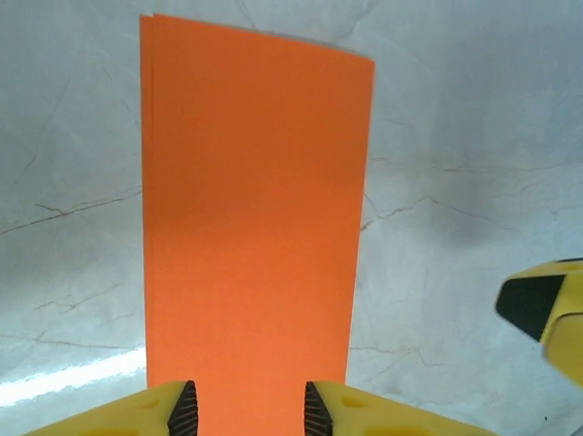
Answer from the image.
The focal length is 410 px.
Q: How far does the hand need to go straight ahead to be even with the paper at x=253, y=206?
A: 7.6cm
